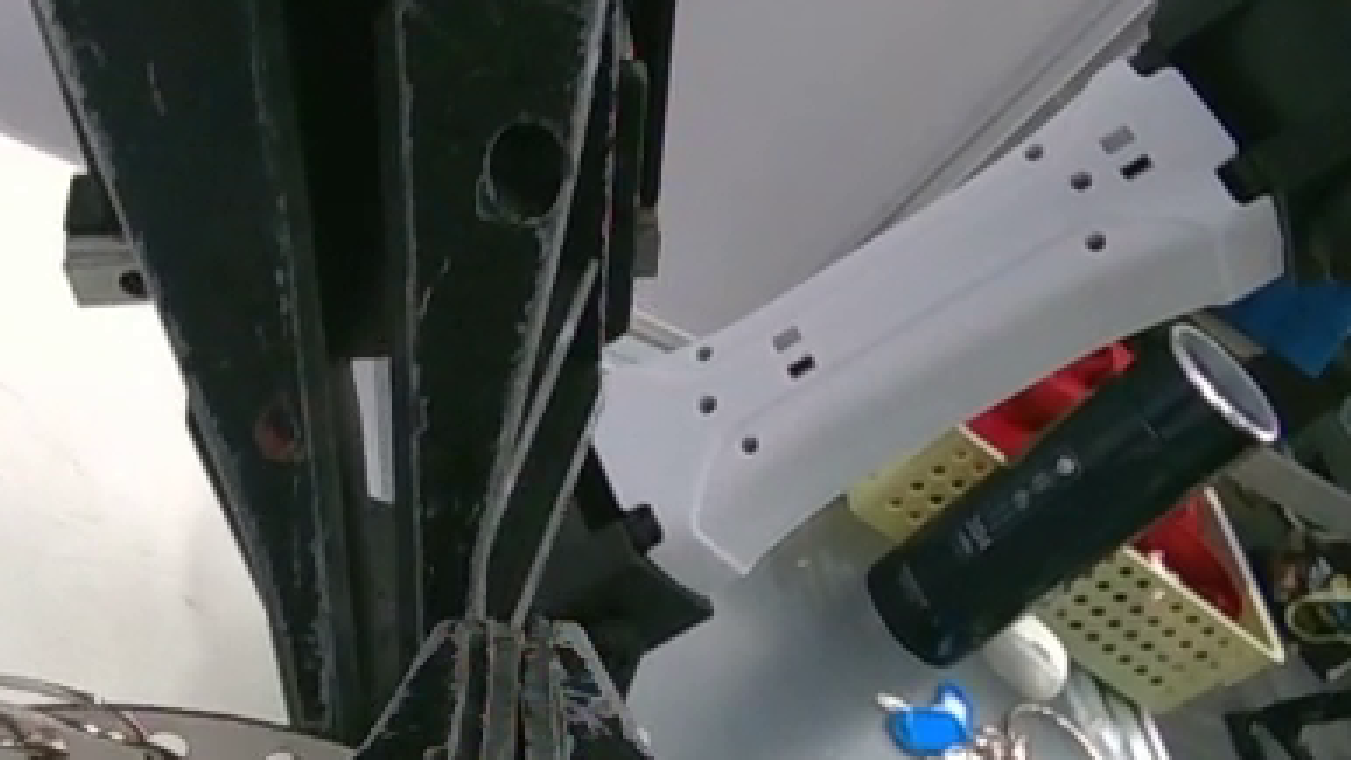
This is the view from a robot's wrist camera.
> Is the left half of the image free of the part of the yellow basket @ (x=1153, y=639)?
Yes.
> Would turning the camera to the right make the black cylinder @ (x=1170, y=418) drift toward the edge of the frame?
No.
